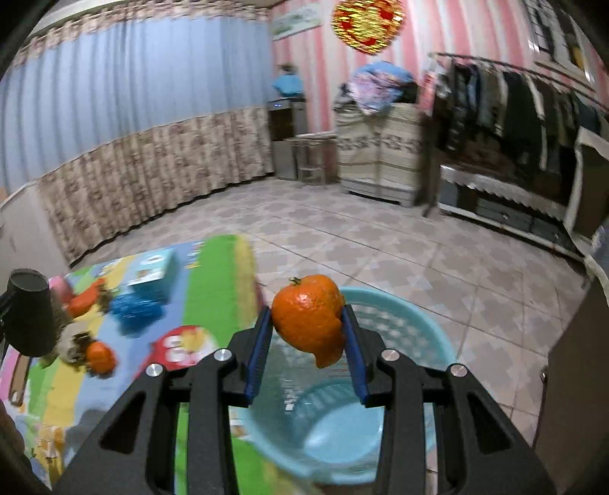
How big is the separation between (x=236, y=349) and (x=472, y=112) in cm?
178.2

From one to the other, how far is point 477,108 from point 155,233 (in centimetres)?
274.3

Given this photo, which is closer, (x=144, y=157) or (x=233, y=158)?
(x=144, y=157)

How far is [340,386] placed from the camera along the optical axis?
41.1 cm

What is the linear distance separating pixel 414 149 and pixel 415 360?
1738mm

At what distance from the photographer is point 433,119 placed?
1.365m

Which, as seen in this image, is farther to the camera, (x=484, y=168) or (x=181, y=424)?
(x=484, y=168)

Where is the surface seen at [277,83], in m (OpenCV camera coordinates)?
(-0.337, -1.976, 2.276)

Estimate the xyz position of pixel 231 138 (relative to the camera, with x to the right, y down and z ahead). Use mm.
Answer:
(-880, -1319, 2474)

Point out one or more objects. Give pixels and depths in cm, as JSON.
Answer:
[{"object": "light blue basket", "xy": [399, 324], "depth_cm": 29.4}, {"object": "tiled floor", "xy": [418, 259], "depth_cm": 120.5}, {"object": "colourful mat", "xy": [213, 274], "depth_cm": 41.1}]

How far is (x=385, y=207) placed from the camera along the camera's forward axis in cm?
185.5

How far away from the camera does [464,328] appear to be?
766 millimetres

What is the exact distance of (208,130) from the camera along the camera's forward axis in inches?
88.35

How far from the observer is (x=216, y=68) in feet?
6.369

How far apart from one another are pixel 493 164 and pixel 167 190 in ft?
10.455

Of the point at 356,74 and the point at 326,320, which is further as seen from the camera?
the point at 356,74

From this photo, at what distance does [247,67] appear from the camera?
2.185 metres

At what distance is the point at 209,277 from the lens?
403 millimetres
